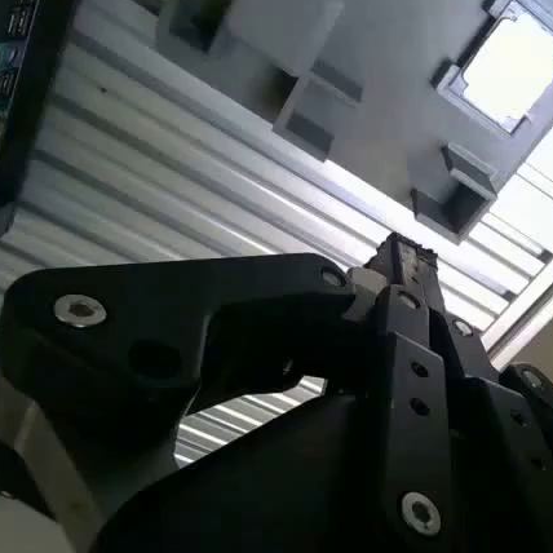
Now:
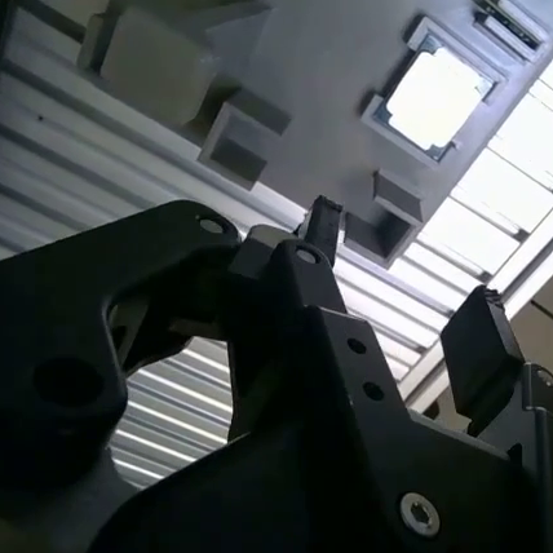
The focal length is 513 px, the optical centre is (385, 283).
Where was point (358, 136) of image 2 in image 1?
[431, 108]
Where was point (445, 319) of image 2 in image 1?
[502, 302]
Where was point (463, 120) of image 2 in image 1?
[540, 92]
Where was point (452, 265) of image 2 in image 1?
[514, 245]
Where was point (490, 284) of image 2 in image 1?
[550, 265]
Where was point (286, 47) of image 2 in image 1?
[361, 14]
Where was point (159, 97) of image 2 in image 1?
[286, 42]
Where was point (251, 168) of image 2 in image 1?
[319, 145]
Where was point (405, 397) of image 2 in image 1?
hidden
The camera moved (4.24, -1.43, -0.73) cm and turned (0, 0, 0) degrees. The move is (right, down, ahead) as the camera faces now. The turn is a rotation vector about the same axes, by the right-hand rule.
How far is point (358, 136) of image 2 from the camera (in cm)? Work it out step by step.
Match in image 1: (431, 108)
Lens distortion: small
With the camera's turn undone = (431, 108) rotated by (0, 0, 0) degrees = (431, 108)
Parallax in x = 431 − 358 = 73 px
Pixels from centre = 431 − 385 = 46 px
Depth = (focal length × move right − pixels from centre × move ahead) / parallax = (513 × 4.24 − 46 × (-0.73)) / 73 = (2175.12 − (-33.58)) / 73 = 2208.7 / 73 = 30.3 cm
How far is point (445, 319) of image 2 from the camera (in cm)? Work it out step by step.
Match in image 1: (502, 302)
Lens distortion: small
With the camera's turn undone = (502, 302) rotated by (0, 0, 0) degrees = (502, 302)
Parallax in x = 502 − 445 = 57 px
Pixels from centre = 502 − 385 = 117 px
Depth = (focal length × move right − pixels from centre × move ahead) / parallax = (513 × 4.24 − 117 × (-0.73)) / 57 = (2175.12 − (-85.41)) / 57 = 2260.53 / 57 = 39.7 cm
